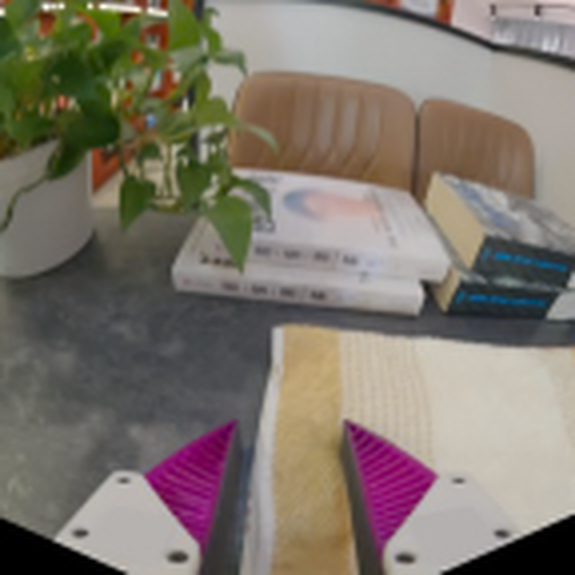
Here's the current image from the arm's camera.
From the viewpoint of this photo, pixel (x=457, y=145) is 775 mm away.
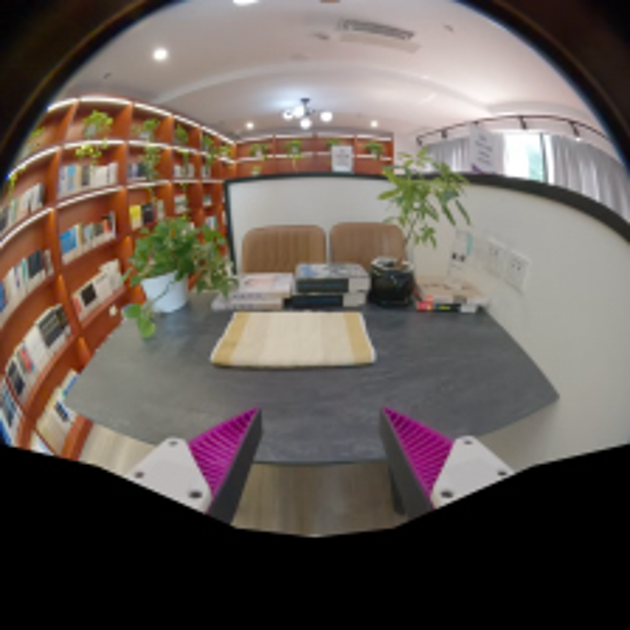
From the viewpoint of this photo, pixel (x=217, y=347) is 513 mm away.
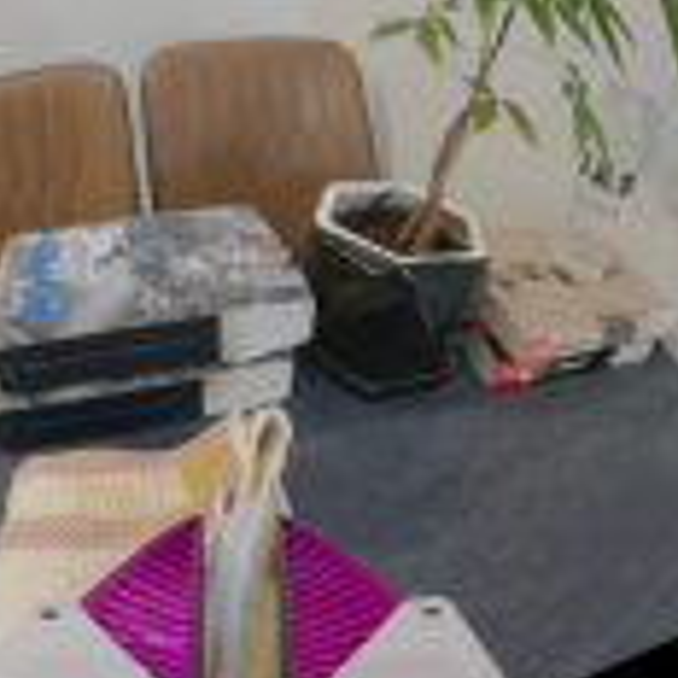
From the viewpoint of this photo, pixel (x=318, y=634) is 94 mm away.
